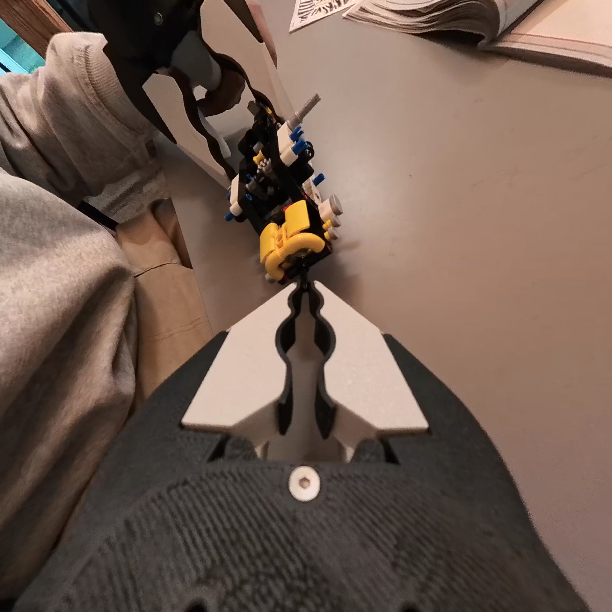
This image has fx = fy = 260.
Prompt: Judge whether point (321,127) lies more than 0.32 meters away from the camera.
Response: no

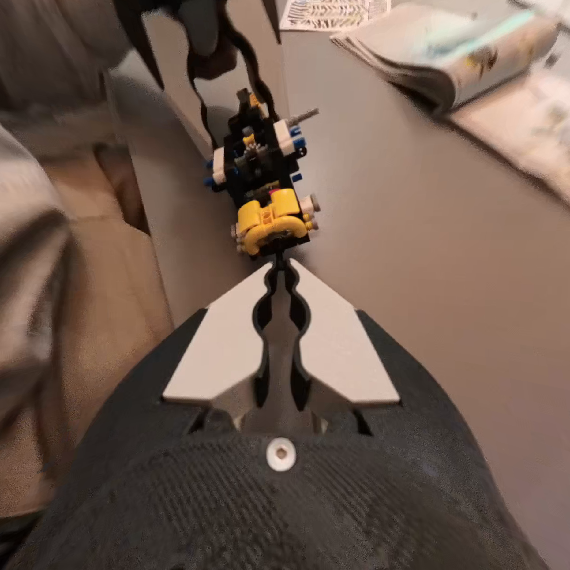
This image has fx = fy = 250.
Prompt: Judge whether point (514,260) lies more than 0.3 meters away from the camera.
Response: no

